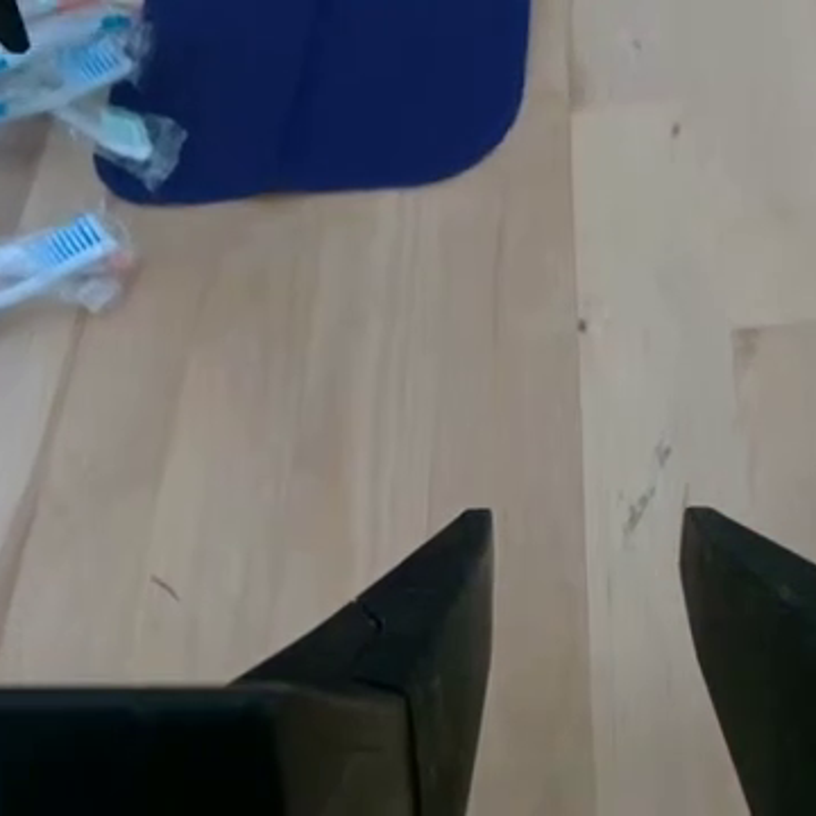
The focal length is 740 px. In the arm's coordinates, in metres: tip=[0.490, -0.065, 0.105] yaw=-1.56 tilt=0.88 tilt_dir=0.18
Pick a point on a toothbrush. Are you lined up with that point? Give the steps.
Toothbrush: pixel (73, 248)
Where the gripper would land if lowered straight down: (627, 658)
Gap right in the image: about -0.185 m
Gap up in the image: about 0.142 m
Image right, in the arm's axes = (cos(yaw), sin(yaw)) = (cos(-1.56), sin(-1.56)) = (0.011, -1.000)
Image up, in the arm's axes = (-sin(yaw), cos(yaw)) = (1.000, 0.011)
Move = gap right * image right + gap up * image up = -0.185 * (0.011, -1.000) + 0.142 * (1.000, 0.011) = (0.140, 0.187) m
New position = tip + move = (0.490, -0.065) + (0.140, 0.187) = (0.630, 0.122) m
Length of the move = sqrt(0.140^2 + 0.187^2) = 0.234 m
Lined up (within 0.02 m)? 0.234 >= 0.02, so no
